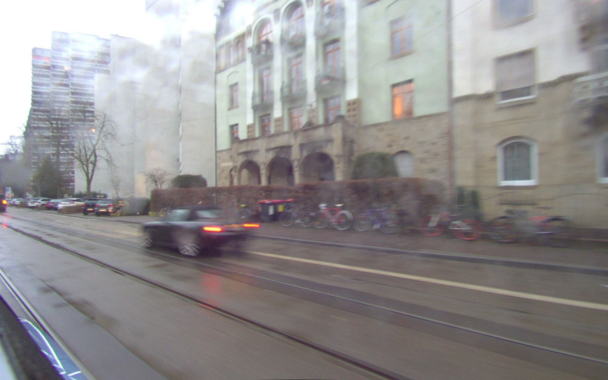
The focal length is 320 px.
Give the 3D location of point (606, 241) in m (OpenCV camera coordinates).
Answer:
(7.25, 1.21, 7.46)

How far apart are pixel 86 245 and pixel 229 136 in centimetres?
1855

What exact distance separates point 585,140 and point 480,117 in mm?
3898

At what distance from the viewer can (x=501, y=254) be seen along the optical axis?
868cm

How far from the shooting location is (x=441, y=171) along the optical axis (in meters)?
15.6

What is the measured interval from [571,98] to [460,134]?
405 centimetres

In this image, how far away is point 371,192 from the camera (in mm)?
11625

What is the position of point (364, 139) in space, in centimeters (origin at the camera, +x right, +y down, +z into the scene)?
(383, -280, 1845)

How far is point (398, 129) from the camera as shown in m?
17.1

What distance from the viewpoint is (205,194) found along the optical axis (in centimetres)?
1892

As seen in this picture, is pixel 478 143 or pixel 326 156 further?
pixel 326 156

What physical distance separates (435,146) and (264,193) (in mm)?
9192

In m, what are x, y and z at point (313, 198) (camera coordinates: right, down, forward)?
(0.59, 0.37, 13.35)

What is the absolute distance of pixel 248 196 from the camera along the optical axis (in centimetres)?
1638

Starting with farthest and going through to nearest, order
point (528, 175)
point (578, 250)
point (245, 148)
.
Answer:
point (245, 148)
point (528, 175)
point (578, 250)

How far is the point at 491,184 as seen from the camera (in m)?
14.3

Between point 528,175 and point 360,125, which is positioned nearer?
point 528,175

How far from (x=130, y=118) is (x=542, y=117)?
5174 centimetres

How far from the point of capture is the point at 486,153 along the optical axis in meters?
14.5

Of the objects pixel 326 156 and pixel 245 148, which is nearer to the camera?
pixel 326 156

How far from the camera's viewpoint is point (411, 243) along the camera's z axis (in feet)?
29.1

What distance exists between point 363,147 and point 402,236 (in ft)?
29.4

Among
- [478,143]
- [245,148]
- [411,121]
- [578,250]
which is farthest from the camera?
[245,148]
